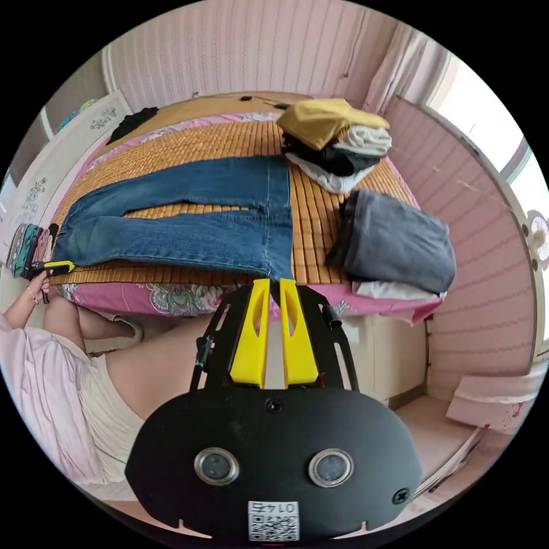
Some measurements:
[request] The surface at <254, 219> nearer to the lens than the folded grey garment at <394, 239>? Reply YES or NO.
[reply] NO
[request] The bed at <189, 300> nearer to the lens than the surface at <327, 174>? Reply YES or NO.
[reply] YES
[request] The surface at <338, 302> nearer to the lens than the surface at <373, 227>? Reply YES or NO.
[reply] NO
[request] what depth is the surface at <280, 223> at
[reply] Roughly 32.8 centimeters
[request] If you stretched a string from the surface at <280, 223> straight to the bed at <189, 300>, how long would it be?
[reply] Roughly 24.8 centimeters
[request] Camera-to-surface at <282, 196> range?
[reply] Roughly 36.3 centimeters
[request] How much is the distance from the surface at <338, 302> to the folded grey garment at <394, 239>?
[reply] Roughly 17.3 centimeters
